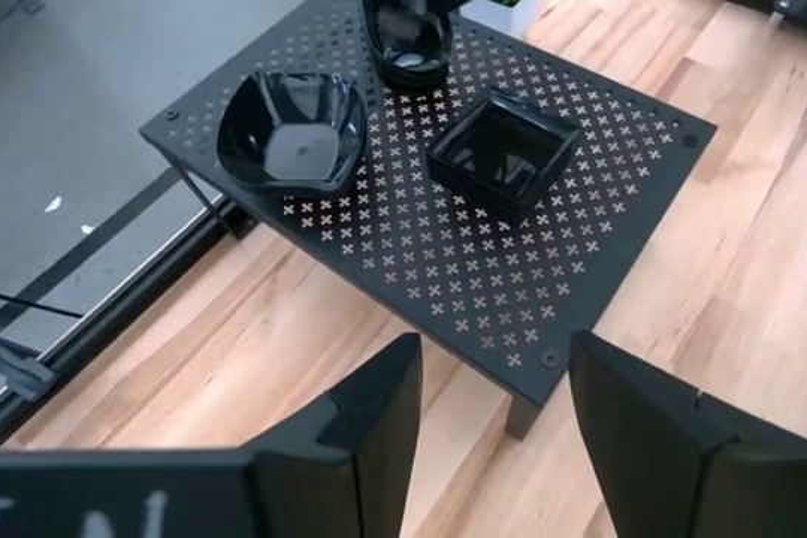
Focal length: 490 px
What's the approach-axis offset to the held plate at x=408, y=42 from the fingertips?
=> 0.253 m
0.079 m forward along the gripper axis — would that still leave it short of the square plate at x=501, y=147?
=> Yes
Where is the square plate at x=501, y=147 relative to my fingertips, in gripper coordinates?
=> Right: 0.015 m; up: 0.030 m; forward: 0.179 m
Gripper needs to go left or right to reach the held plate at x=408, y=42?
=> Left
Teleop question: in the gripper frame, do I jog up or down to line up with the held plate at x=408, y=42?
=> Up
